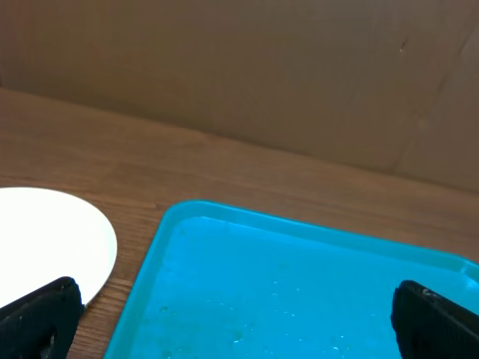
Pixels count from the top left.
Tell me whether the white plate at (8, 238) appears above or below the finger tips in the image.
Above.
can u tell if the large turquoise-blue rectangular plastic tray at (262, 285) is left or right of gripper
right
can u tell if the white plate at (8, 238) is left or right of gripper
left
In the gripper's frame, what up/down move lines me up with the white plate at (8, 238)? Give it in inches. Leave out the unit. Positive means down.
4.2
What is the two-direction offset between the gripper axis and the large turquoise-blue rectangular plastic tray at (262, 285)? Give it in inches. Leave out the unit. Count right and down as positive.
(1.0, 6.3)
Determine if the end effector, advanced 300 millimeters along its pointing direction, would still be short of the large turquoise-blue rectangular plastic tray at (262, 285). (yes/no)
No.
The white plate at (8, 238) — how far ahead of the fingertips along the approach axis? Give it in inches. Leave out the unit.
6.8
